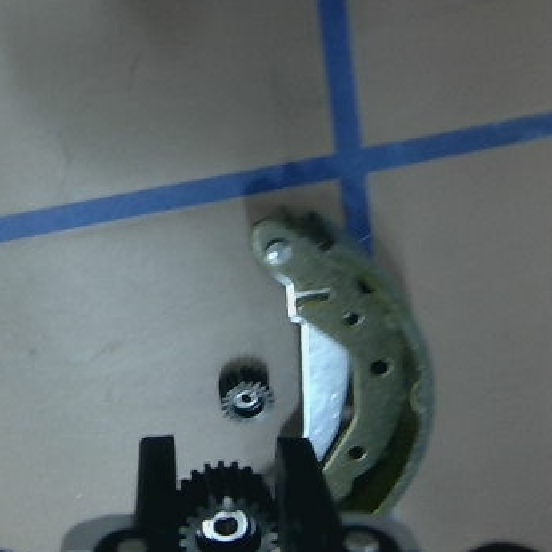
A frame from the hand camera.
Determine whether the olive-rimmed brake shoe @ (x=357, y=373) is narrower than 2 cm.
no

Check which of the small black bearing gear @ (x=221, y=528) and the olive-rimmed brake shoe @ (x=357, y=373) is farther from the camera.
The olive-rimmed brake shoe is farther.

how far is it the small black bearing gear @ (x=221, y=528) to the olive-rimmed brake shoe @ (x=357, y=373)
Approximately 143 mm.

